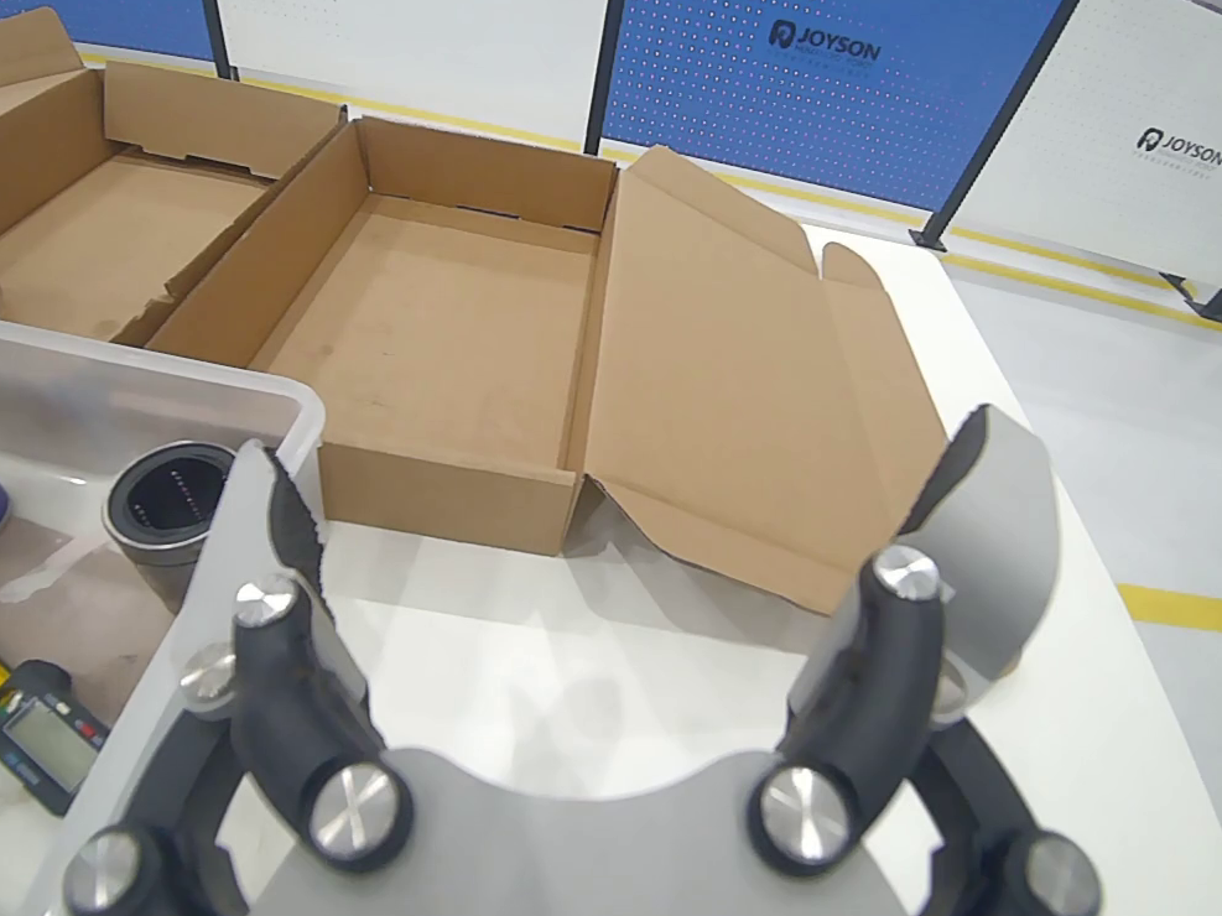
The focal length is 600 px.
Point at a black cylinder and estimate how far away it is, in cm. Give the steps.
Pixel: (166, 506)
Edges: (138, 572), (183, 441)
Size in pixels = sqrt((183 - 138)**2 + (572 - 441)**2) = 139 px
True size ~ 5.2 cm
Depth = focal length * true size / size in pixels = 600 * 5.2 / 139 = 22.4 cm
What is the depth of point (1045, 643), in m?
0.319
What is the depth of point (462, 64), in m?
2.221
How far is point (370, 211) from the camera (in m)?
0.485
